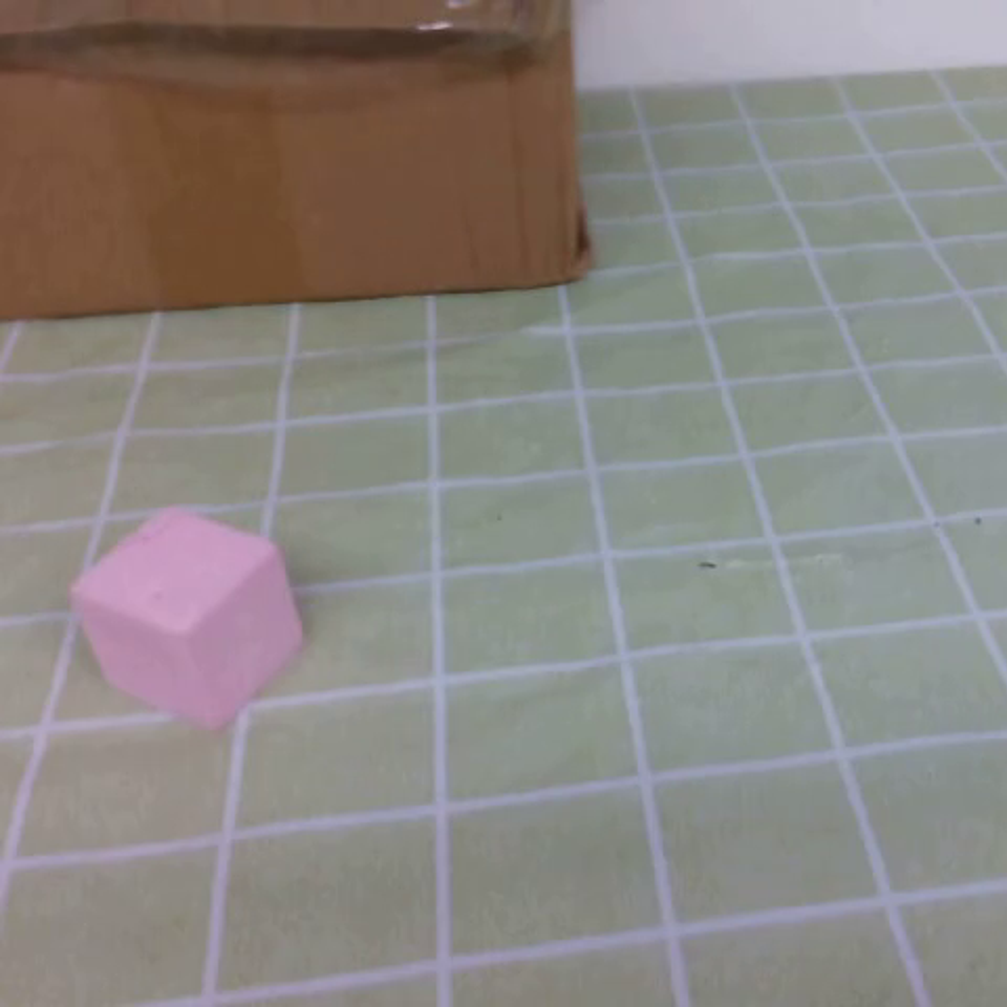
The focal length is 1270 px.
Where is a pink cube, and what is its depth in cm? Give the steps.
Pixel: (189, 613)
Edges: (118, 686), (265, 539)
Size in pixels = sqrt((265 - 118)**2 + (686 - 539)**2) = 208 px
Physical size ~ 5.4 cm
Distance from the camera = focal length * physical size / size in pixels = 1270 * 5.4 / 208 = 33.0 cm
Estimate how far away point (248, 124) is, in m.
0.418
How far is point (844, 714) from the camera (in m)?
0.330
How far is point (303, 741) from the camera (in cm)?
32.2
